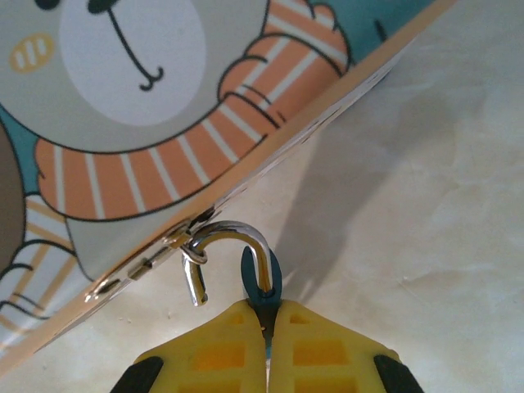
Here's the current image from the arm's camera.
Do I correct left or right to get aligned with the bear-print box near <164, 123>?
From what I can see, left.
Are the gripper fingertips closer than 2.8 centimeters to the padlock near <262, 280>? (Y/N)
Y
